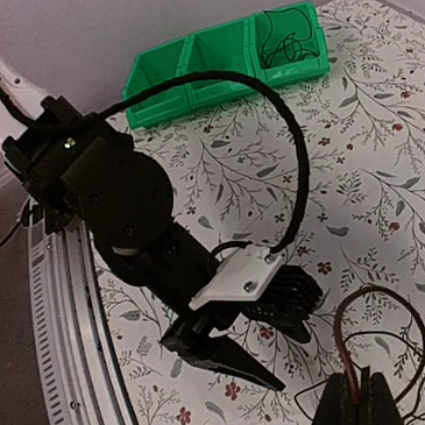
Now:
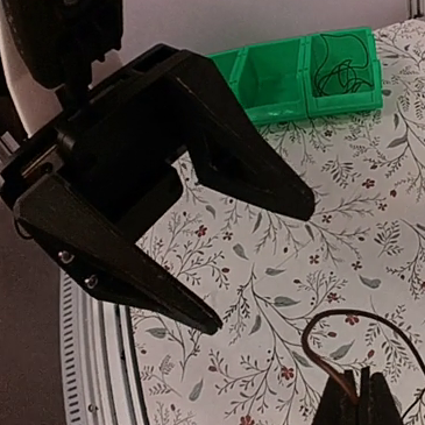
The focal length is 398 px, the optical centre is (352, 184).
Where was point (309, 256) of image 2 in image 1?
[274, 216]
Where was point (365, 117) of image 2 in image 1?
[314, 83]
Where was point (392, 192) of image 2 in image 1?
[349, 146]
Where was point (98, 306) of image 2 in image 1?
[69, 300]
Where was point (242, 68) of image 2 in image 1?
[190, 53]
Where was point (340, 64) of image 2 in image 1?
[285, 39]
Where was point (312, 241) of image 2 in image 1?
[275, 201]
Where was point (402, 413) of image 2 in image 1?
[390, 354]
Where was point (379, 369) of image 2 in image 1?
[359, 313]
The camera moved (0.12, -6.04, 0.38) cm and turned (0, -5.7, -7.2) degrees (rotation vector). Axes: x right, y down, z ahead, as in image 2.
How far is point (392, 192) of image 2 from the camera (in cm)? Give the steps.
In image 1: (349, 146)
Lens distortion: small
Without the rotation = (349, 146) rotated by (0, 5.7, 7.2) degrees = (393, 148)
Shift in y = 148 - 192 = -44 px
Pixels from centre = 148 - 184 = -36 px
Depth = (focal length * move down - pixels from centre * move ahead) / shift = (398 * (-6.04) - (-36) * 0.38) / (-44) = (-2403.92 - (-13.68)) / (-44) = -2390.24 / (-44) = 54.3 cm
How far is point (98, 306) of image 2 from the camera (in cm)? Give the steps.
In image 1: (69, 300)
Lens distortion: too large to triangulate
Depth ~ 47.4 cm
